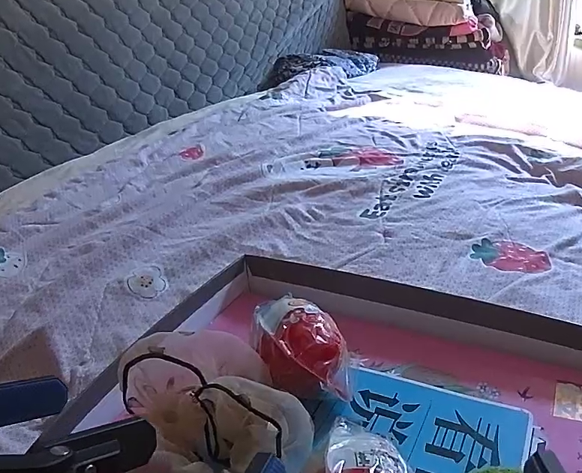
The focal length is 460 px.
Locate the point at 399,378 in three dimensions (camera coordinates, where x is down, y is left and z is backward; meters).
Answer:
(0.083, -0.062, -0.255)

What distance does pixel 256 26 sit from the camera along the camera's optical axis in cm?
122.5

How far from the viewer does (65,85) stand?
2.456 ft

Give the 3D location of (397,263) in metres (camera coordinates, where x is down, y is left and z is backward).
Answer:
(0.022, -0.090, -0.382)

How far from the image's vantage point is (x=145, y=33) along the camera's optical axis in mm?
900

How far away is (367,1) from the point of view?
1688 millimetres

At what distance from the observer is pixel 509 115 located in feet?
2.65

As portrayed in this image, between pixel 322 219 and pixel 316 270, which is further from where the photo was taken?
pixel 322 219

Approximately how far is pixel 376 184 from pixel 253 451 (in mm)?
377

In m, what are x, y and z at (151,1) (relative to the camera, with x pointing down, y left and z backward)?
(-0.525, 0.332, -0.893)

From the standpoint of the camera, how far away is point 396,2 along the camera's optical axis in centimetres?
164.7

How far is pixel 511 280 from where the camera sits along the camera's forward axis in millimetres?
346

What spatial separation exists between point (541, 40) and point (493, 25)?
44.5 centimetres

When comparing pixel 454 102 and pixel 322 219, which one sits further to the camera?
pixel 454 102

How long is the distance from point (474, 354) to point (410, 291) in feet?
0.20

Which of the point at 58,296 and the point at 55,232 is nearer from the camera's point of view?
the point at 58,296

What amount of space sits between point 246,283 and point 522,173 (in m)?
0.41

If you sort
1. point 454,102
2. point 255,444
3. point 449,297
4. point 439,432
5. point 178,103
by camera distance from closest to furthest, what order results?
1. point 255,444
2. point 439,432
3. point 449,297
4. point 454,102
5. point 178,103

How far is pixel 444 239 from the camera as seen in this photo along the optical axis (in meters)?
0.41

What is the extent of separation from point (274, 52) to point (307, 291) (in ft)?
3.76

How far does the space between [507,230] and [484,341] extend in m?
0.18

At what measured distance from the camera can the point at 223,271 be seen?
1.104 feet

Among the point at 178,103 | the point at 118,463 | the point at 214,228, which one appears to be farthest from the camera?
the point at 178,103
